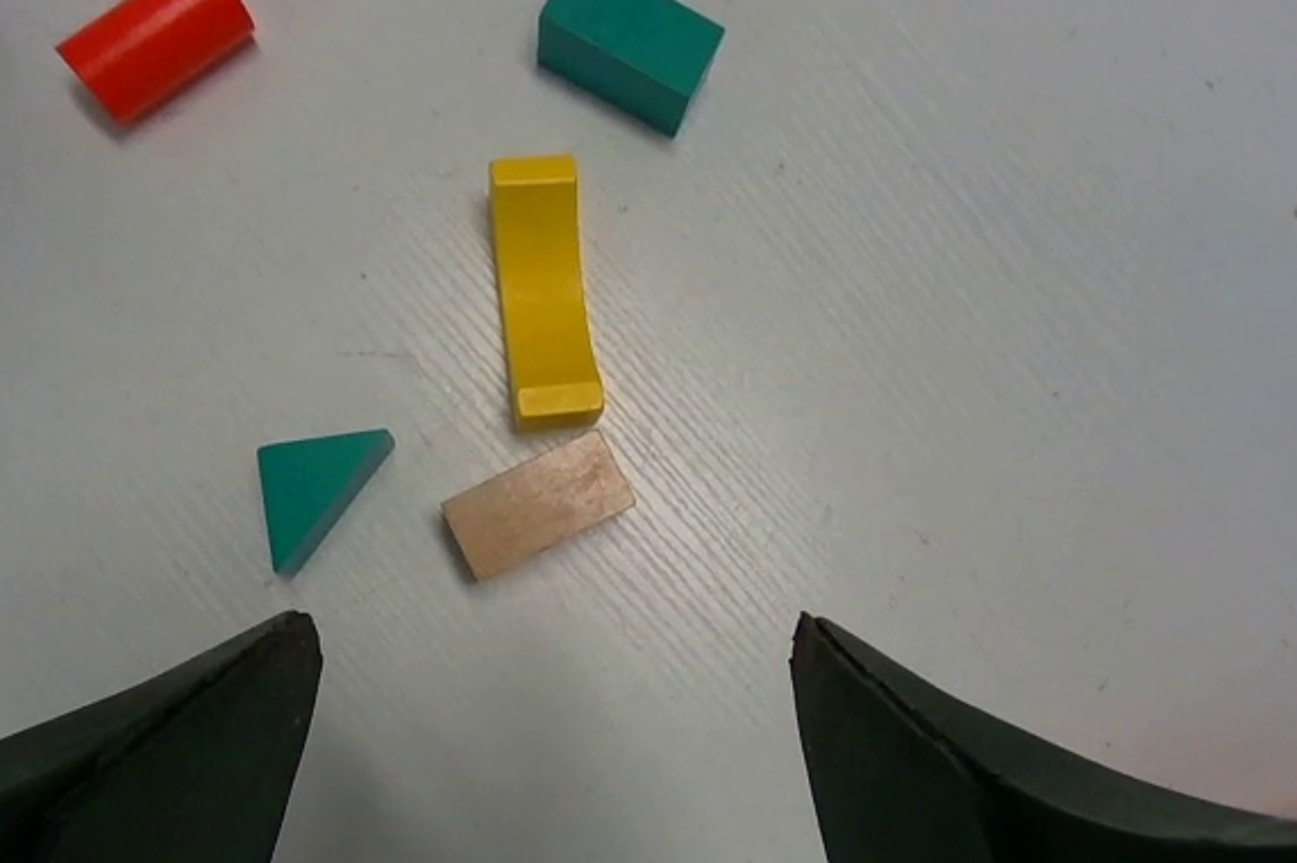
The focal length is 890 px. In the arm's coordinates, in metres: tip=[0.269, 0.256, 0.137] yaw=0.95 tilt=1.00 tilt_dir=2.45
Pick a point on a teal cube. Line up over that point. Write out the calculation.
Teal cube: at (618, 37)
Spot straight below the gripper: (526, 634)
Error right in the image: about 0.022 m
Error up in the image: about 0.173 m
Image right, in the arm's axes = (cos(yaw), sin(yaw)) = (cos(0.95), sin(0.95)) = (0.582, 0.813)
Image up, in the arm's axes = (-sin(yaw), cos(yaw)) = (-0.813, 0.582)
Move = error right * image right + error up * image up = 0.022 * (0.582, 0.813) + 0.173 * (-0.813, 0.582) = (-0.128, 0.119) m
Goal = tip + move = (0.269, 0.256) + (-0.128, 0.119) = (0.141, 0.375) m
Length of the move = sqrt((-0.128)^2 + 0.119^2) = 0.175 m
Lined up to begin with (within 0.02 m)? 0.175 >= 0.02, so no
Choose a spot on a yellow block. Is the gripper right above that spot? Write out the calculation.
Yellow block: at (557, 389)
Spot straight below the gripper: (526, 634)
Error right in the image: about 0.006 m
Error up in the image: about 0.068 m
Image right, in the arm's axes = (cos(yaw), sin(yaw)) = (cos(0.95), sin(0.95)) = (0.582, 0.813)
Image up, in the arm's axes = (-sin(yaw), cos(yaw)) = (-0.813, 0.582)
Move = error right * image right + error up * image up = 0.006 * (0.582, 0.813) + 0.068 * (-0.813, 0.582) = (-0.052, 0.044) m
Goal = tip + move = (0.269, 0.256) + (-0.052, 0.044) = (0.217, 0.300) m
Length of the move = sqrt((-0.052)^2 + 0.044^2) = 0.068 m
Lined up (within 0.02 m)? 0.068 >= 0.02, so no
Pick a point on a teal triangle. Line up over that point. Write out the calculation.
Teal triangle: at (314, 478)
Spot straight below the gripper: (526, 634)
Error right in the image: about -0.059 m
Error up in the image: about 0.041 m
Image right, in the arm's axes = (cos(yaw), sin(yaw)) = (cos(0.95), sin(0.95)) = (0.582, 0.813)
Image up, in the arm's axes = (-sin(yaw), cos(yaw)) = (-0.813, 0.582)
Move = error right * image right + error up * image up = -0.059 * (0.582, 0.813) + 0.041 * (-0.813, 0.582) = (-0.068, -0.024) m
Goal = tip + move = (0.269, 0.256) + (-0.068, -0.024) = (0.201, 0.232) m
Length of the move = sqrt((-0.068)^2 + (-0.024)^2) = 0.072 m
Lined up to begin with (within 0.02 m)? 0.072 >= 0.02, so no
